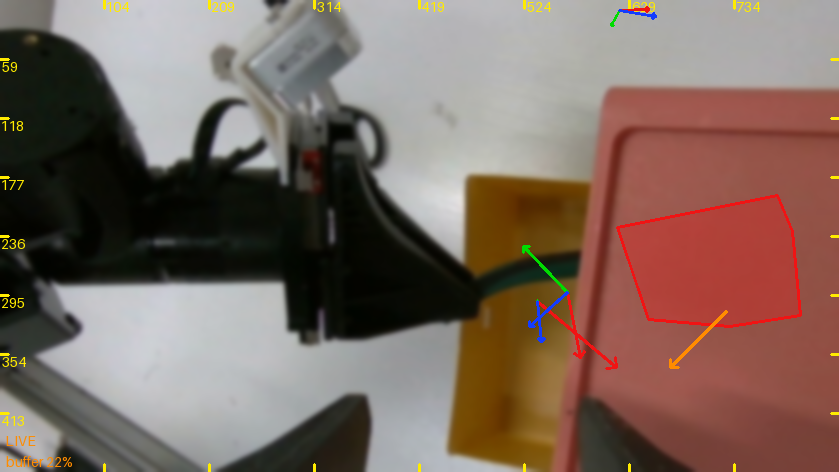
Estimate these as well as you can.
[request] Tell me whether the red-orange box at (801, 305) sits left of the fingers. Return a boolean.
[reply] false
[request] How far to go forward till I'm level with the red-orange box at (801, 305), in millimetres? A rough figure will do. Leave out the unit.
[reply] 40
